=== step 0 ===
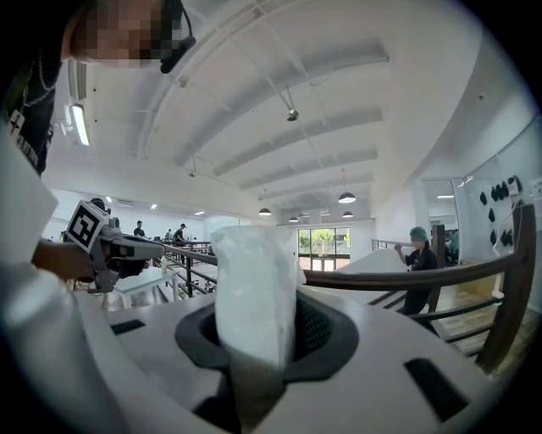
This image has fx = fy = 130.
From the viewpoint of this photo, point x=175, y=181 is 3.78 m away.
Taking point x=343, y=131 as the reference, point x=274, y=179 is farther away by 2.20 m.
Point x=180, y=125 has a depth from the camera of 2.07 m.
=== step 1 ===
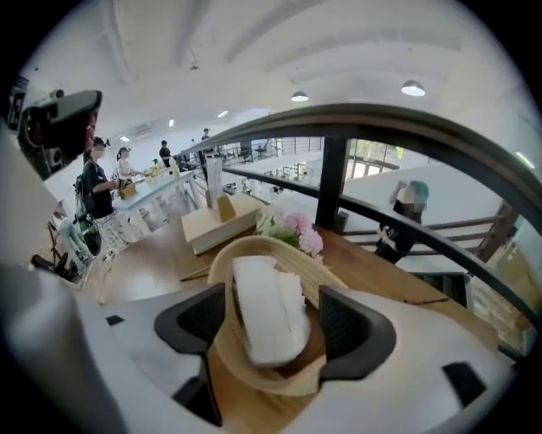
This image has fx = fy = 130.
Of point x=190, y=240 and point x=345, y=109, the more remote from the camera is point x=190, y=240.
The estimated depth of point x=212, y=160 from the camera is 0.28 m.
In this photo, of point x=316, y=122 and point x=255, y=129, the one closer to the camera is point x=316, y=122.
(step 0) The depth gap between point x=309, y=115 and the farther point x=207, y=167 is 1.81 m.
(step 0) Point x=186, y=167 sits 3.65 m from the camera.
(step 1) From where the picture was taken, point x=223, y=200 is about 0.29 m away.
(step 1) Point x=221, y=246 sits 0.31 m from the camera.
